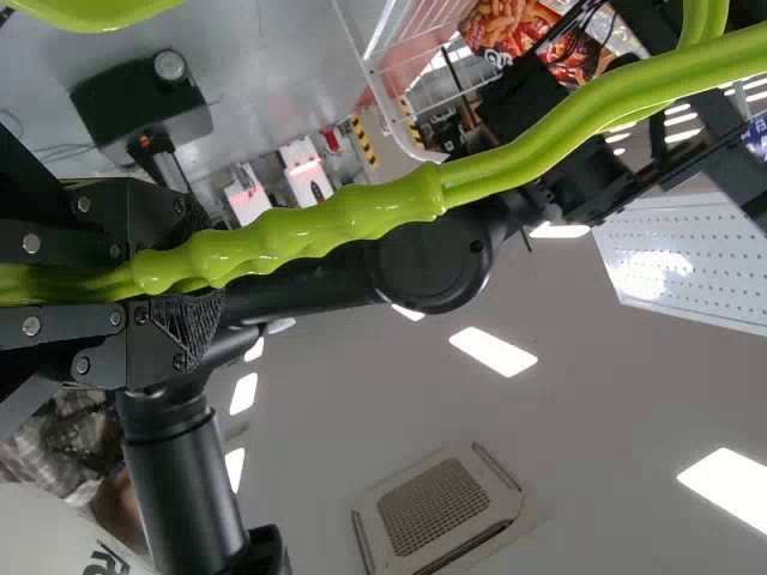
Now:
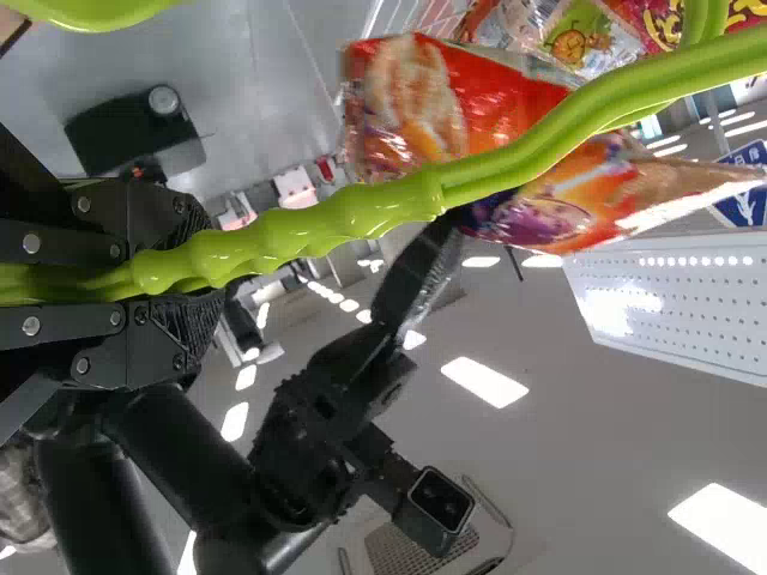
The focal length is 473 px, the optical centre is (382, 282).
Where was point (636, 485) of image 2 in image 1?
[646, 451]
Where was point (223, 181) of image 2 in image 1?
[229, 152]
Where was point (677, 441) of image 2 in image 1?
[687, 408]
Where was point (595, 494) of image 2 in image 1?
[604, 459]
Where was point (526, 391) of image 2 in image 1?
[536, 360]
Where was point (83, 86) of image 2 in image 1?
[88, 52]
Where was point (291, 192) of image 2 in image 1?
[298, 163]
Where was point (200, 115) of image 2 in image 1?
[206, 82]
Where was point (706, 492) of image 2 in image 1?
[715, 457]
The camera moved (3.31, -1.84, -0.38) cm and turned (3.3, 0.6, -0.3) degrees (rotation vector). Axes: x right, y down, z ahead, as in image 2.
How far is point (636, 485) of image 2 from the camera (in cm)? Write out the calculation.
In image 1: (646, 451)
Lens distortion: small
Without the rotation = (646, 451) rotated by (-3.3, -0.6, 0.3) degrees = (644, 483)
Shift in x = 644 - 636 = 8 px, too small to triangulate
Depth ≈ 209.3 cm
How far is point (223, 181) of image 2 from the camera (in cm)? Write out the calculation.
In image 1: (229, 152)
Lens distortion: small
Without the rotation = (229, 152) rotated by (-3.3, -0.6, 0.3) degrees = (226, 180)
Shift in x = 226 - 223 = 3 px, too small to triangulate
Depth ≈ 481.5 cm
